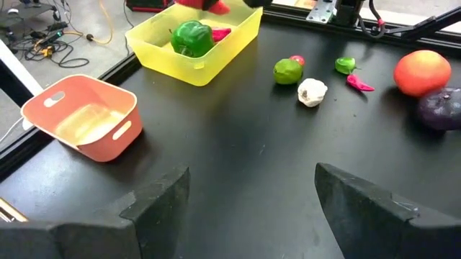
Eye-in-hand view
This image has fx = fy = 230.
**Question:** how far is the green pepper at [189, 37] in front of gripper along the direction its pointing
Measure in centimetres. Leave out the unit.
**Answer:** 37.2

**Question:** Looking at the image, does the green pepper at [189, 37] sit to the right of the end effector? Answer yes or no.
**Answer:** no

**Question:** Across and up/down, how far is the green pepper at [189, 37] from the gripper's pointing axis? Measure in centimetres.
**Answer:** 9.1 left / 7.2 up

